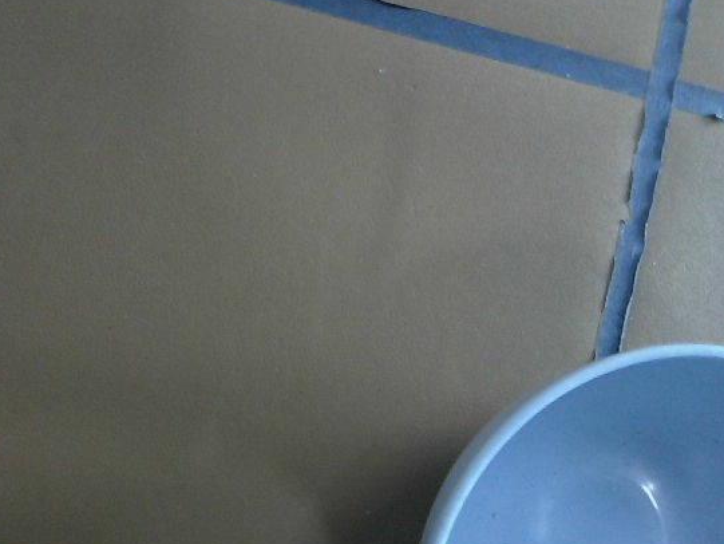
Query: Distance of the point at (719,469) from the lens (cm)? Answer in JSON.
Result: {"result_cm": 18.4}
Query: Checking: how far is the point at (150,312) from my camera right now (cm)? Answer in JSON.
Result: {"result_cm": 19.6}
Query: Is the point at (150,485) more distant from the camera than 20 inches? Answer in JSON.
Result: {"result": false}
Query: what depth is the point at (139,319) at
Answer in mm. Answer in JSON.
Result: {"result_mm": 195}
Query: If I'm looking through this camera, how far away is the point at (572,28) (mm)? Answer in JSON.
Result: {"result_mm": 214}
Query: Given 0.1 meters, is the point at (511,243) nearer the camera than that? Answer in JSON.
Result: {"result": false}
